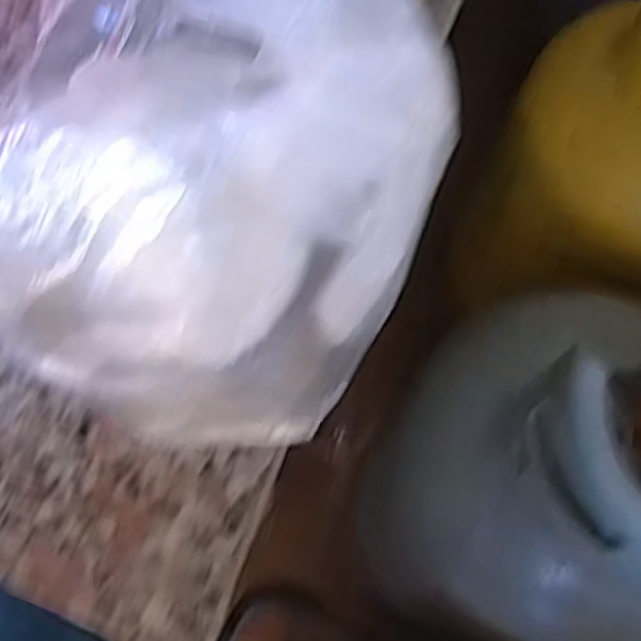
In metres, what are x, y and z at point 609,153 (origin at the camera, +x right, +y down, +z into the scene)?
(0.267, -0.160, 0.803)

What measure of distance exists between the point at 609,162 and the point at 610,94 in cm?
6.6

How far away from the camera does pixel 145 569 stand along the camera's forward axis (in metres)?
0.377

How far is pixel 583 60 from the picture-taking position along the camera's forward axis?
0.832 meters

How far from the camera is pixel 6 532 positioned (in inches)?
14.98

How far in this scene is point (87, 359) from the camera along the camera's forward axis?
1.123 feet

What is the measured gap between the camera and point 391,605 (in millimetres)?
807

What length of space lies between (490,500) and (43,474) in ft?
1.501

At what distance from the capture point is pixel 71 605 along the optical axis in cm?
37.1

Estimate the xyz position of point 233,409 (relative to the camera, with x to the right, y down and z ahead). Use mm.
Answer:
(-38, 36, 363)

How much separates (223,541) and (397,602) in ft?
1.485

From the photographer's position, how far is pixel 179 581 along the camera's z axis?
37.8 centimetres

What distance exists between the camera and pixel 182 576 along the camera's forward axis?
378 millimetres

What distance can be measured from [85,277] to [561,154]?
652 mm

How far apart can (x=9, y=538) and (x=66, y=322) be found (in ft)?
0.378

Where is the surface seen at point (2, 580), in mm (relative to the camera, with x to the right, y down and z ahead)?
(-140, 111, 374)

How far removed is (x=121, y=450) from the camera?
0.393 m

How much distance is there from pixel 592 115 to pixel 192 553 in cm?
59.8
